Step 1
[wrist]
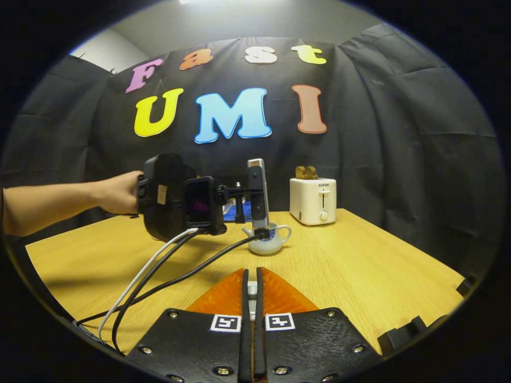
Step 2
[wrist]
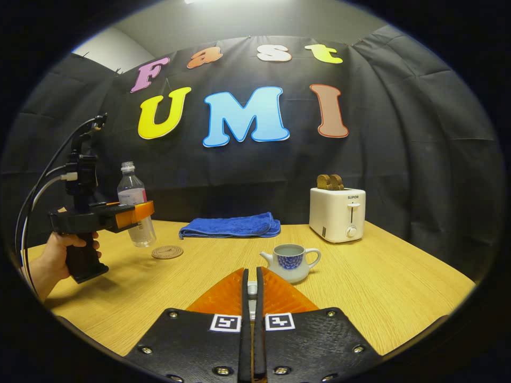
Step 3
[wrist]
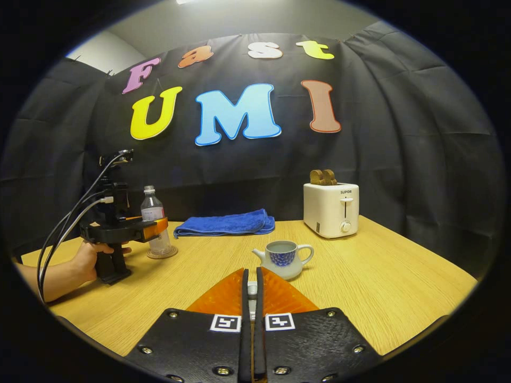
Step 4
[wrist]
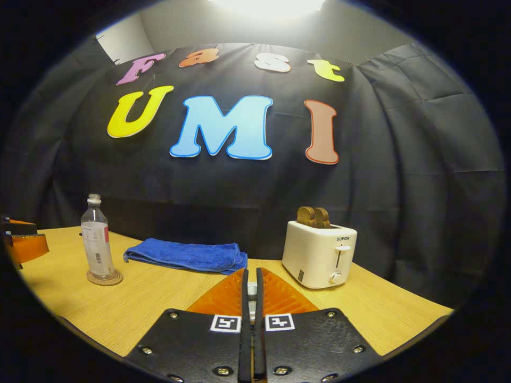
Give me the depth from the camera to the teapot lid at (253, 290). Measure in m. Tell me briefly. The camera is 0.099 m from the teapot lid at (253, 290).
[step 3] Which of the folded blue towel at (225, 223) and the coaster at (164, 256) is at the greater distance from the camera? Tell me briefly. Probably the folded blue towel.
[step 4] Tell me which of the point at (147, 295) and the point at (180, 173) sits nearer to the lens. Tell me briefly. It looks like the point at (147, 295) is nearer.
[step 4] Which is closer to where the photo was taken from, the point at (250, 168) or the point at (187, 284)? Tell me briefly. The point at (187, 284) is closer.
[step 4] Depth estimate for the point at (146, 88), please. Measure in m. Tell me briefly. 0.526 m from the camera.
